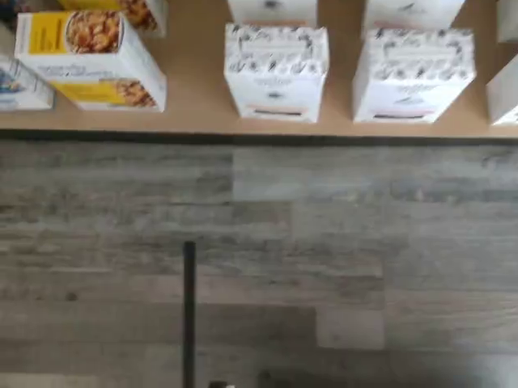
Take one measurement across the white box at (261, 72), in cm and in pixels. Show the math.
Physical size ≈ 12.3 cm
Endpoints: (224, 71), (326, 75)
Size in pixels = sqrt((326 - 224)^2 + (75 - 71)^2) = 102 px
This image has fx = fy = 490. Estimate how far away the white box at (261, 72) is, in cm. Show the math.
Depth = focal length * physical size / size in pixels = 490 * 12.3 / 102 = 59.1 cm
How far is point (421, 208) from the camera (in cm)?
80.1
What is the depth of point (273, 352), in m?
0.79
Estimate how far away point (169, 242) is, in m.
0.82
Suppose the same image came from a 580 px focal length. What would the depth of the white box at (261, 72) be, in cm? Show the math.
Depth = focal length * physical size / size in pixels = 580 * 12.3 / 102 = 69.9 cm
